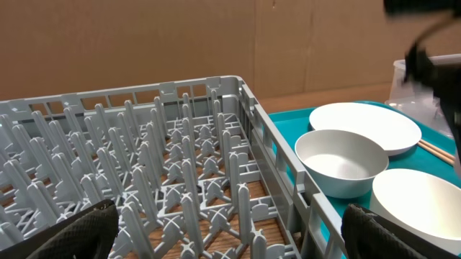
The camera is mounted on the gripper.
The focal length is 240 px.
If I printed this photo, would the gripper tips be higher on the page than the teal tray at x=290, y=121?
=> No.
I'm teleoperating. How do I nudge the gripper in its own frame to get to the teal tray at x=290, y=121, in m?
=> The fingertips will meet the teal tray at x=290, y=121 after a gripper-frame move of 0.128 meters to the right, 0.133 meters down and 0.395 meters forward.
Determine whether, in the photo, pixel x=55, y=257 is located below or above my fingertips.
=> Pixel x=55, y=257 appears below the fingertips in the photo.
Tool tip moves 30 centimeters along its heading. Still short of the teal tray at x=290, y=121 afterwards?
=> yes
